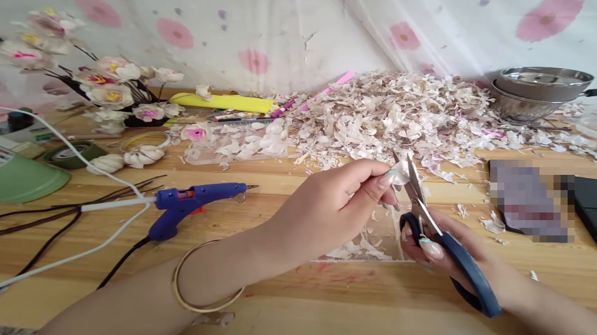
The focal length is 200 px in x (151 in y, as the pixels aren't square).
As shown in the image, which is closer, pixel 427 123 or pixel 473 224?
pixel 473 224

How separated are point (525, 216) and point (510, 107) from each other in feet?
1.062

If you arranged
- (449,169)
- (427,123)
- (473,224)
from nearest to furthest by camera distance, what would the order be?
(473,224)
(449,169)
(427,123)

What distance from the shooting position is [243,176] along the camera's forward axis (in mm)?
391

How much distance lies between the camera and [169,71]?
1.573 feet

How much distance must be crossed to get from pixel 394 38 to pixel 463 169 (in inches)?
14.70

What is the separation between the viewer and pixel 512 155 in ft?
1.025

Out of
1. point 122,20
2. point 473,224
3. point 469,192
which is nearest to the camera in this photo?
point 473,224

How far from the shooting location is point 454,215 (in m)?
0.270

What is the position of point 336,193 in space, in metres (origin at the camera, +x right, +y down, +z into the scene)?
(0.027, 0.023, 0.139)

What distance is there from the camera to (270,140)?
427 millimetres

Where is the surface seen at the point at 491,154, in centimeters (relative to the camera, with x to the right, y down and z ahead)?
(37.5, -3.0, 32.2)

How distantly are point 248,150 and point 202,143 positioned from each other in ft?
0.387

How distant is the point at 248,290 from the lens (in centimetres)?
27.0

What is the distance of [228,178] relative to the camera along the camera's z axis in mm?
398

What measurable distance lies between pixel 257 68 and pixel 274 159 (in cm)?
33.3

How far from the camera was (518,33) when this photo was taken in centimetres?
28.2

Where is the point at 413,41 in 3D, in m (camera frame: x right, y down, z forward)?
(0.223, -0.332, 0.321)

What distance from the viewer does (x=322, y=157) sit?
0.394m

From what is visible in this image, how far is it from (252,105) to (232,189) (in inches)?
12.58

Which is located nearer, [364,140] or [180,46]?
[364,140]

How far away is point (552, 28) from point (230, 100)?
0.727m

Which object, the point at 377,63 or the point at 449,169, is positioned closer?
the point at 449,169
